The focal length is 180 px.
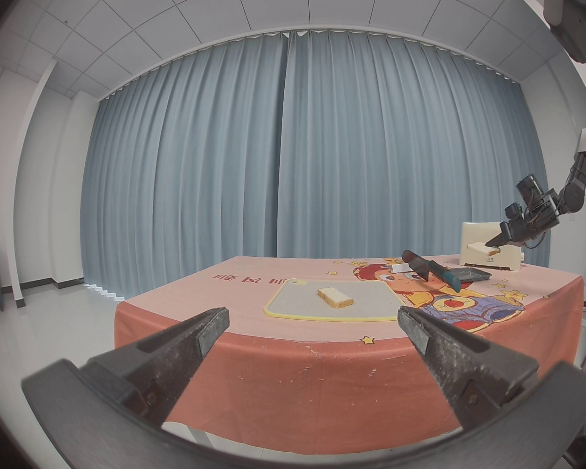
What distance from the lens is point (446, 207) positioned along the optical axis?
1150 mm

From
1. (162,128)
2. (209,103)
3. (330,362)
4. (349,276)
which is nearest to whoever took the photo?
(330,362)

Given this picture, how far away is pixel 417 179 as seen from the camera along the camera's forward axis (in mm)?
1155

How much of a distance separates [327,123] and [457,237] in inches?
55.19

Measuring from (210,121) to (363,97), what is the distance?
131.0 cm

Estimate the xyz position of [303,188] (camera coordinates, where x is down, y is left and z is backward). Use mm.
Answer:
(-328, -72, -1284)

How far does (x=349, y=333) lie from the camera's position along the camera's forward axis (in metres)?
0.236

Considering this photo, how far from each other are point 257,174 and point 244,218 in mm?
339

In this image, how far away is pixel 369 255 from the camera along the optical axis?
4.090ft

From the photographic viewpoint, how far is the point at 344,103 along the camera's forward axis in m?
1.202

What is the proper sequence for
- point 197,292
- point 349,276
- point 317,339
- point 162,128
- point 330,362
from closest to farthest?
point 330,362, point 317,339, point 197,292, point 349,276, point 162,128

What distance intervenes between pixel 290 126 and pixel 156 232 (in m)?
1.511

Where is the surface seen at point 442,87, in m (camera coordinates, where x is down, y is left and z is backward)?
(-1.389, -1.400, -1.048)

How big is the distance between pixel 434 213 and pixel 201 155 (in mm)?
1935

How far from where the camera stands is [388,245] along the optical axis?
1.224 metres

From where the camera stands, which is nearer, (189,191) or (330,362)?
(330,362)

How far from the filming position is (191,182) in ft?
4.598

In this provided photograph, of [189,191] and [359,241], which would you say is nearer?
[359,241]

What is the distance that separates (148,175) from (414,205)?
2.371 m

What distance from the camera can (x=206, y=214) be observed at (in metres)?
1.412

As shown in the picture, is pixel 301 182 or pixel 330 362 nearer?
pixel 330 362

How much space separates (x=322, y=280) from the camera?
0.473m

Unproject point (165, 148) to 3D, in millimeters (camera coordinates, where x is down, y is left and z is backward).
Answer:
(-786, 1221, -1420)
